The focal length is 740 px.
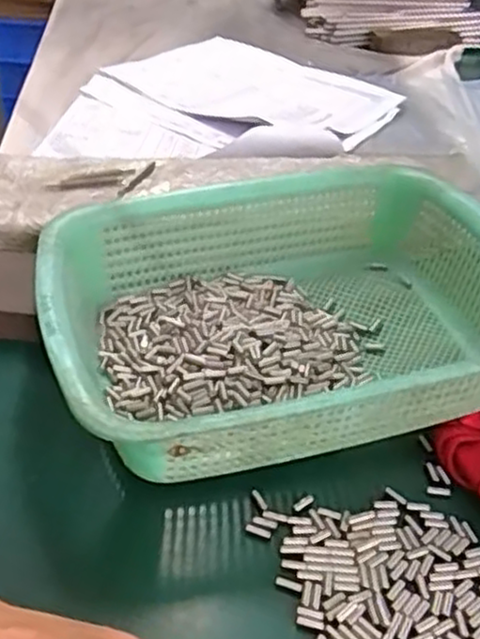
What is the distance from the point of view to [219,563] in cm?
39.1

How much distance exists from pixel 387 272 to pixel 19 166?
30.7 cm

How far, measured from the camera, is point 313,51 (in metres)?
1.017

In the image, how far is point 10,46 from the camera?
1904mm

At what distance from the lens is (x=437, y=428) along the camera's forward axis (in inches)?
17.54

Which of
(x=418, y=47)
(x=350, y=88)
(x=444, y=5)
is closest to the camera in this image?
(x=350, y=88)

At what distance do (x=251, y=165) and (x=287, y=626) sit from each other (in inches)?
15.86

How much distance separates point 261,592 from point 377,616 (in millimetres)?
58

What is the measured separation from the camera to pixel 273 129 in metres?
0.706

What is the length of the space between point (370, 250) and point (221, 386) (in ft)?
0.629

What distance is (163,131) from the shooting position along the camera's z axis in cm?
76.5

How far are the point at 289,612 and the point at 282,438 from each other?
0.287 feet

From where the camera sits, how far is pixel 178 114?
0.797m

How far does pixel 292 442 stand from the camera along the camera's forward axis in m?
0.407

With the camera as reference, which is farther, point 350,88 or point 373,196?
point 350,88

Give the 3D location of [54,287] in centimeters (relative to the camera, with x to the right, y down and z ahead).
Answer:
(-10.8, -1.9, 43.3)

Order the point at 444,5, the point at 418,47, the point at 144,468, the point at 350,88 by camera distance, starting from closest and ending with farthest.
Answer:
1. the point at 144,468
2. the point at 350,88
3. the point at 418,47
4. the point at 444,5

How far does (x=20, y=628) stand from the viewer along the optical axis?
0.275m

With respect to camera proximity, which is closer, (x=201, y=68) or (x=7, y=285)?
(x=7, y=285)

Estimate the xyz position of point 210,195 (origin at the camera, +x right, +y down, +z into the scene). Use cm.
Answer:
(-2.1, -8.8, 52.4)

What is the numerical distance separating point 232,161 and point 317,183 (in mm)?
116

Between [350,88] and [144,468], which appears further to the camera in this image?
[350,88]

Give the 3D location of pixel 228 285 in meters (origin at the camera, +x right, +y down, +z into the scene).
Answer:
(-0.008, -0.025, 0.538)
